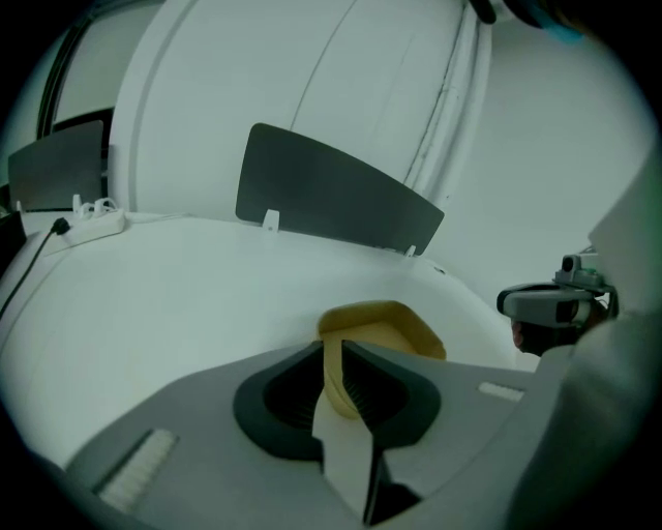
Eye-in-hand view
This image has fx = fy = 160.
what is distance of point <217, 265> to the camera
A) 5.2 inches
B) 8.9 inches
B
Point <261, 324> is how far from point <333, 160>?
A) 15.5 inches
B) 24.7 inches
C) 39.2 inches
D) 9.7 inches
A
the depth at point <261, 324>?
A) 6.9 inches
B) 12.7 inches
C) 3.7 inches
A
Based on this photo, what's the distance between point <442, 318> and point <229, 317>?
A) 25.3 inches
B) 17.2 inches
B
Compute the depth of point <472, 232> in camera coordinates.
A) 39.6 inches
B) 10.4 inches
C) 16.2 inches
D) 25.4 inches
D
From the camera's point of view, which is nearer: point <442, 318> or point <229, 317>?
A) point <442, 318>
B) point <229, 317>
B
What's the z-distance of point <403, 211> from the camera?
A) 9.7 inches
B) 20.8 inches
B
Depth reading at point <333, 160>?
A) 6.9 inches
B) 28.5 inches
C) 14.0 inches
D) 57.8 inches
C
